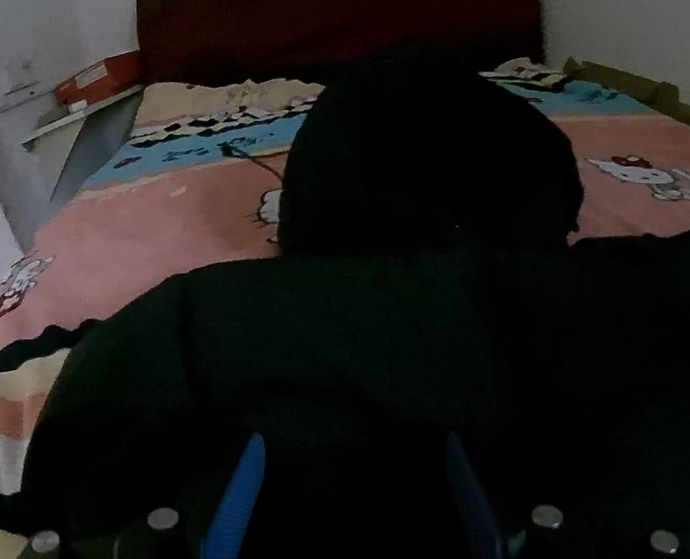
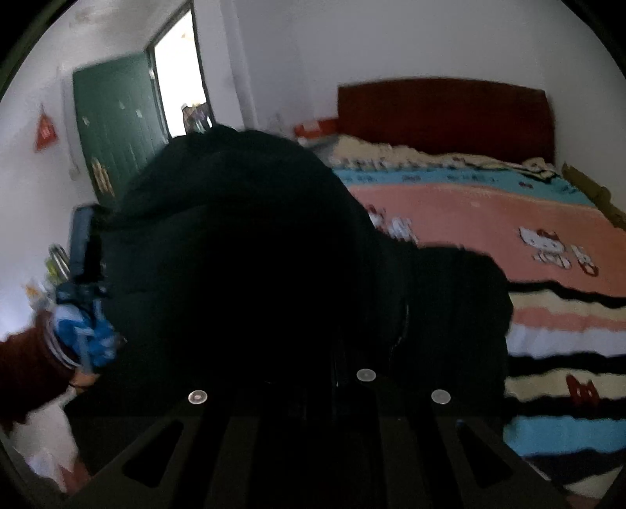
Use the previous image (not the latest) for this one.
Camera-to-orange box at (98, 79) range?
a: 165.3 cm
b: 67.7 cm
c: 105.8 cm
c

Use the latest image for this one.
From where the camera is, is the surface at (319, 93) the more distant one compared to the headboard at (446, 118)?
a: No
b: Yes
b

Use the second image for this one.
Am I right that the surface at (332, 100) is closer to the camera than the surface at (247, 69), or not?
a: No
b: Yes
a

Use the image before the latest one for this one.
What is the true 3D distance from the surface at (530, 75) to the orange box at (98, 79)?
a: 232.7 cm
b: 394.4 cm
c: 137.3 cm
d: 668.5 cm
c

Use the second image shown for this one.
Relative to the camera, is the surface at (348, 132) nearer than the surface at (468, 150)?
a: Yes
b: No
b

